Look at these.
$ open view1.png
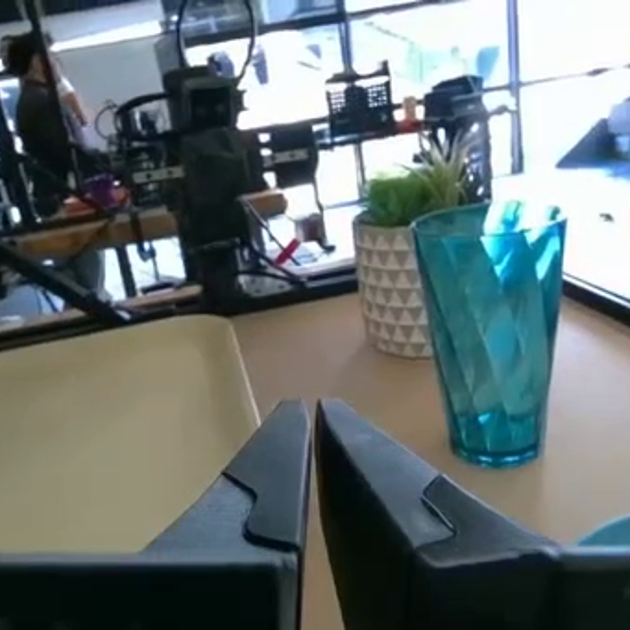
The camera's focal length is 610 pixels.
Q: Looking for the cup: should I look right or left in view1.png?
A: right
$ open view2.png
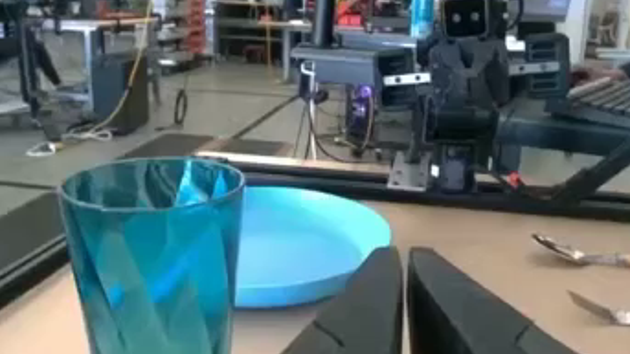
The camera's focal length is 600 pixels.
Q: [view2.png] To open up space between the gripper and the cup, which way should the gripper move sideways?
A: right
